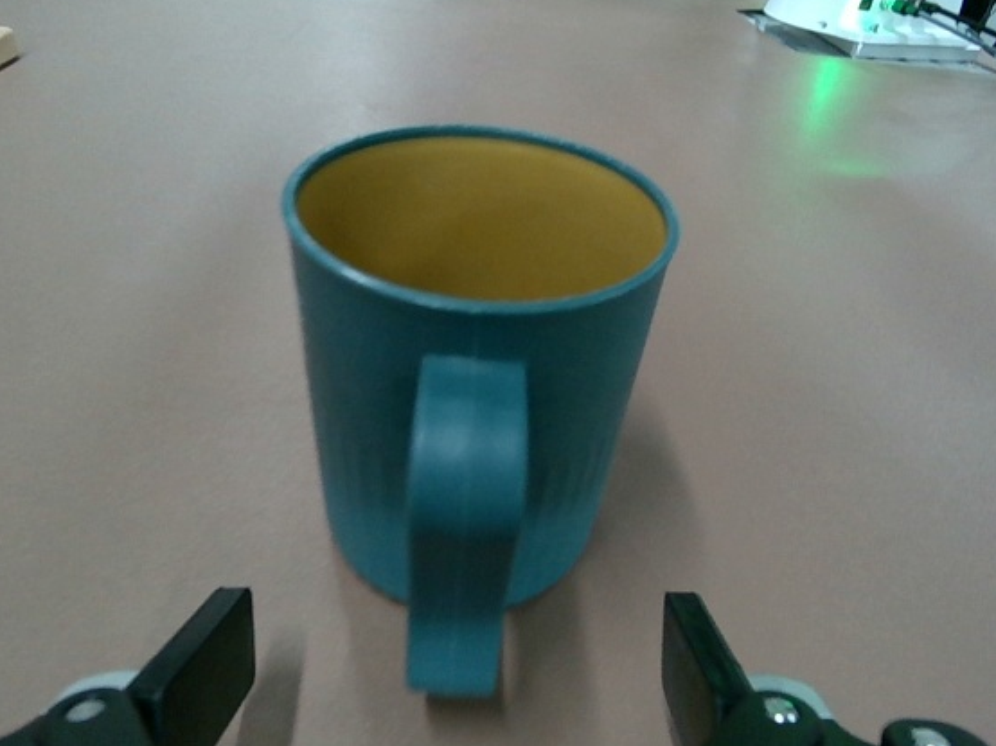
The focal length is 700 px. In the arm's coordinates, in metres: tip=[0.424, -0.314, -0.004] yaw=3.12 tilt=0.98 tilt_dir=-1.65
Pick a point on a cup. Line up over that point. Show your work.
Cup: pixel (480, 369)
Spot straight below the gripper: (461, 603)
Offset right in the image ≈ 0.001 m
Offset up in the image ≈ -0.001 m
Image right, in the arm's axes = (cos(yaw), sin(yaw)) = (cos(3.12), sin(3.12)) = (-1.000, 0.022)
Image up, in the arm's axes = (-sin(yaw), cos(yaw)) = (-0.022, -1.000)
Move = offset right × image right + offset up × image up = 0.001 × (-1.000, 0.022) + (-0.001) × (-0.022, -1.000) = (-0.001, 0.001) m
Target = tip + move = (0.424, -0.314) + (-0.001, 0.001) = (0.423, -0.313) m
Length of the move = √((-0.001)² + 0.001²) = 0.001 m
Lined up before the move (within 0.02 m)? 0.001 < 0.02, so yes
